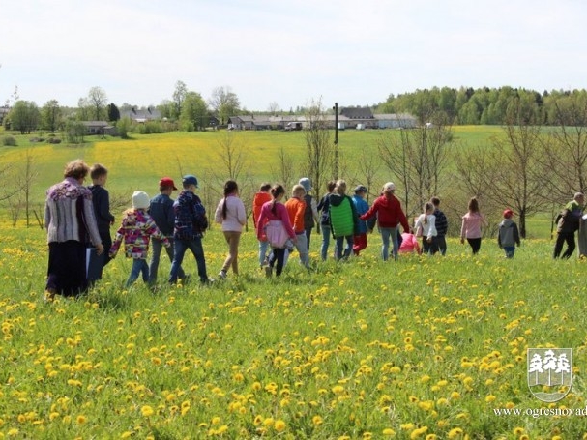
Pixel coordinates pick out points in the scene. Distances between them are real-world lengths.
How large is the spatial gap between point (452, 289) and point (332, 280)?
1997 millimetres

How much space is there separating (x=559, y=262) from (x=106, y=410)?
11.4 m

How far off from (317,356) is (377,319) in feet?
6.76

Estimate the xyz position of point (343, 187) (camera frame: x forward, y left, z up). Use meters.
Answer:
(14.37, -1.06, 0.69)

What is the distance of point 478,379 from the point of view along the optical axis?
222 inches

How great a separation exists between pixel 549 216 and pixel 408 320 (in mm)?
66094

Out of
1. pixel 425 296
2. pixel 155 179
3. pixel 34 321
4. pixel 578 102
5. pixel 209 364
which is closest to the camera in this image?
pixel 209 364

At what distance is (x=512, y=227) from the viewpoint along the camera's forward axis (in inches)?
674

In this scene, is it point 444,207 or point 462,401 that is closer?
point 462,401

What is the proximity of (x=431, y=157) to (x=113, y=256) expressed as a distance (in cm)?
3739

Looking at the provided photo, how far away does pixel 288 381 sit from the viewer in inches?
231

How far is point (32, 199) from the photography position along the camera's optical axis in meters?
67.3

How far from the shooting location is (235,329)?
7.68m

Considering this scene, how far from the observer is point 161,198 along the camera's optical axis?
11808mm

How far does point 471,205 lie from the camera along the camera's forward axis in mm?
17173

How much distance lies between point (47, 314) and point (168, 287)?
95.7 inches

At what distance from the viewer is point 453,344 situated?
7.00m

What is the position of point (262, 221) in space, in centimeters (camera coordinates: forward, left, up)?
(1254, 57, -4)

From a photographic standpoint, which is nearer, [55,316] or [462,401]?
[462,401]

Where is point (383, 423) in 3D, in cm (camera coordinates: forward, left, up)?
(483, -64, -144)

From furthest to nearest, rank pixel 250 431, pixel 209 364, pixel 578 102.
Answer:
pixel 578 102, pixel 209 364, pixel 250 431

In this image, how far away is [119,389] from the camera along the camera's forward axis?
581 centimetres
